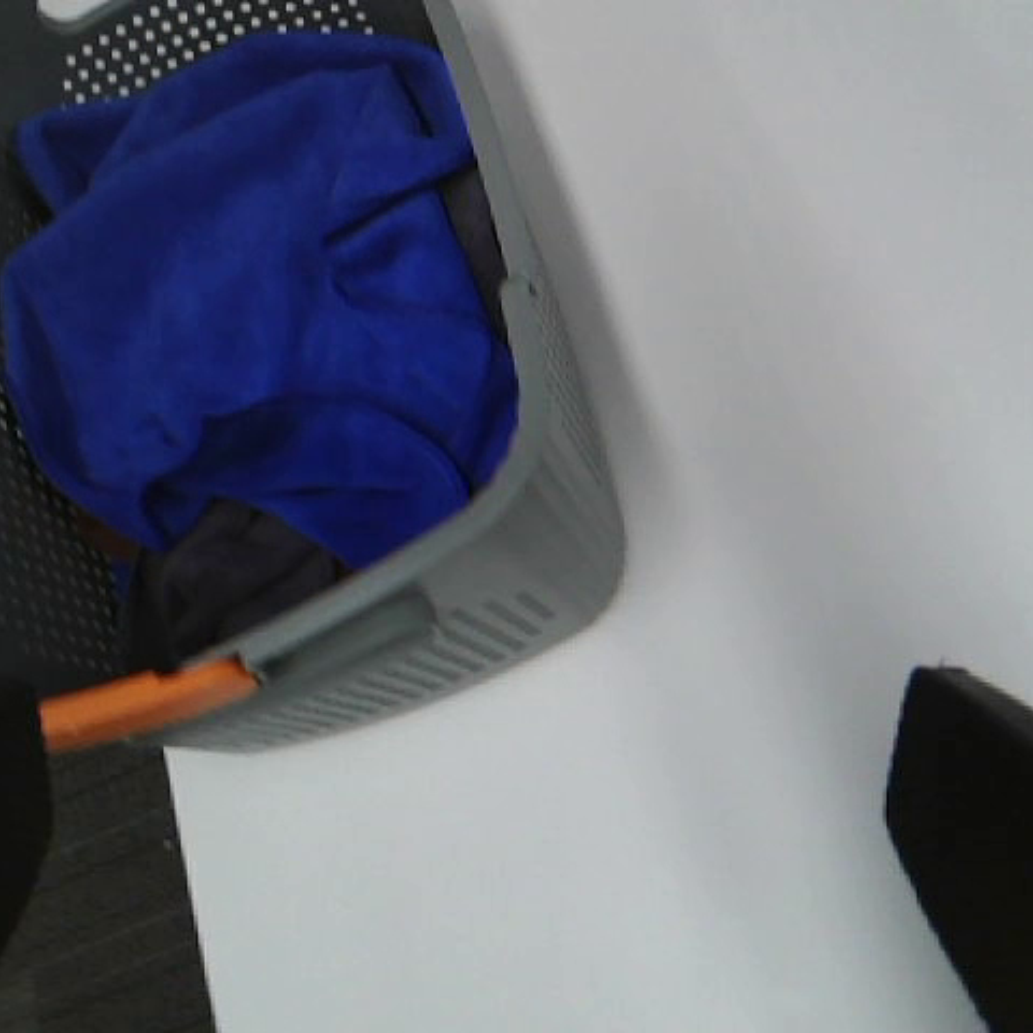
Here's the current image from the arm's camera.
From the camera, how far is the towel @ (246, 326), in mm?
520 mm

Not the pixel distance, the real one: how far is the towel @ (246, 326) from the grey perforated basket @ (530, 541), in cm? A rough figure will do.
23 cm

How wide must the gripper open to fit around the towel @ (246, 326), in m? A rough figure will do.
0.22 m

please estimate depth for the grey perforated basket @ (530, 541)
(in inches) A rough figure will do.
14 in

